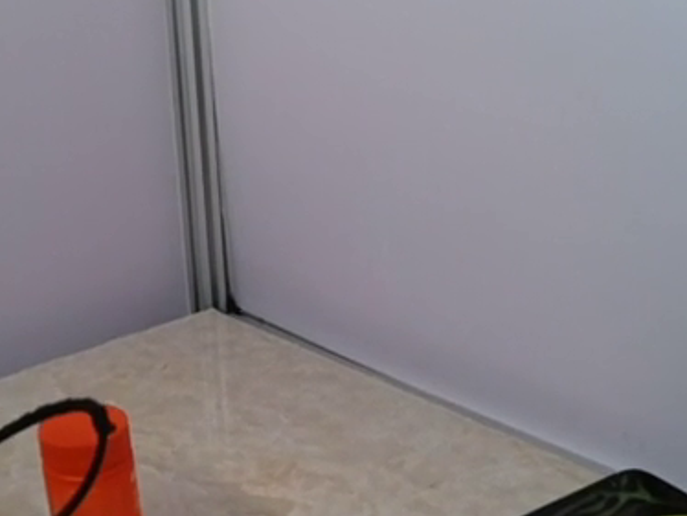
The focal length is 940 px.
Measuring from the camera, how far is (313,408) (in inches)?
29.50

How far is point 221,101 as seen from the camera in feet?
3.090

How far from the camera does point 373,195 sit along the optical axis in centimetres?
80.8

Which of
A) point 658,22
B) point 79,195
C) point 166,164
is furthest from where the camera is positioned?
point 166,164

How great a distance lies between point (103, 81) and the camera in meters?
0.886

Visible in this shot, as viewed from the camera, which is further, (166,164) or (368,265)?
(166,164)

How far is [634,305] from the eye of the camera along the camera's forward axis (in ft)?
2.095

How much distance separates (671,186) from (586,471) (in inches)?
8.10

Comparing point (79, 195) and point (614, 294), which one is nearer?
point (614, 294)

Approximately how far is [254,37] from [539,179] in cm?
33.9

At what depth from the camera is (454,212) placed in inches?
29.25

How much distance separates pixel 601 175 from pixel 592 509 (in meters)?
0.223

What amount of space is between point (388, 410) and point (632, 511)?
232 mm

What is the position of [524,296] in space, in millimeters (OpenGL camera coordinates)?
(137, -29, -709)

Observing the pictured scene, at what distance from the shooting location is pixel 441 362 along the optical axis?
792 mm

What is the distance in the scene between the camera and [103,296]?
36.97 inches

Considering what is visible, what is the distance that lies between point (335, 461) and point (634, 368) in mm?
223

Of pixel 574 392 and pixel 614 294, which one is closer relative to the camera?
pixel 614 294

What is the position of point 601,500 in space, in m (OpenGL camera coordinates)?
(0.164, -0.151, -0.573)

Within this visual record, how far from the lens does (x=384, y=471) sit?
65.6cm

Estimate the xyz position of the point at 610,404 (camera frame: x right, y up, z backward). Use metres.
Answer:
(0.195, -0.105, -0.670)

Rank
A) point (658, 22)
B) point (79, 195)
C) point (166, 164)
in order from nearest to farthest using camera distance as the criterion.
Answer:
1. point (658, 22)
2. point (79, 195)
3. point (166, 164)

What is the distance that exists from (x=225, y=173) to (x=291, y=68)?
16.4 centimetres
